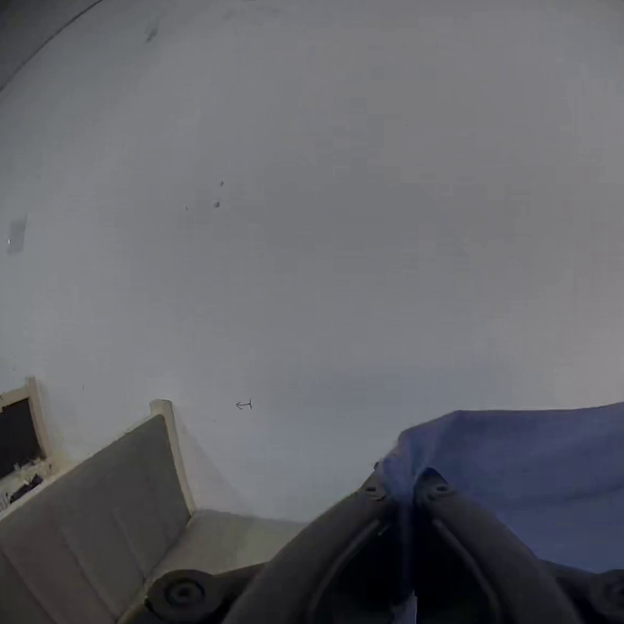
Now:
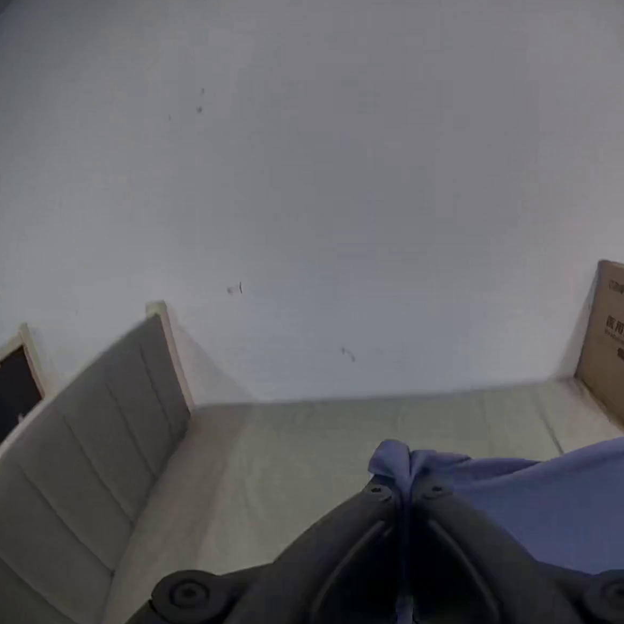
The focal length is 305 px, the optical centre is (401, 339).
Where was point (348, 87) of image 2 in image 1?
[372, 190]
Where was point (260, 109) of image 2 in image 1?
[278, 209]
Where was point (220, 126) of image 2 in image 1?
[236, 224]
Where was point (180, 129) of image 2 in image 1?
[195, 219]
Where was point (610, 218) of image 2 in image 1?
out of view
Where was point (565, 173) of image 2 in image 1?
[602, 283]
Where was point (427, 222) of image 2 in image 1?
[454, 347]
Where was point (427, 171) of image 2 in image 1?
[456, 290]
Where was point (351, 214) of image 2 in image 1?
[371, 336]
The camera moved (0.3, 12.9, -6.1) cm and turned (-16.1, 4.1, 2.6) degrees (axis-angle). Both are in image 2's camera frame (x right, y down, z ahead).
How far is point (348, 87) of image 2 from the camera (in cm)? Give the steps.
Match in image 1: (372, 190)
Lens distortion: too large to triangulate
Estimated depth ~ 63.2 cm
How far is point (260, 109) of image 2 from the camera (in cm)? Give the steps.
Match in image 1: (278, 209)
Lens distortion: too large to triangulate
Estimated depth ~ 61.6 cm
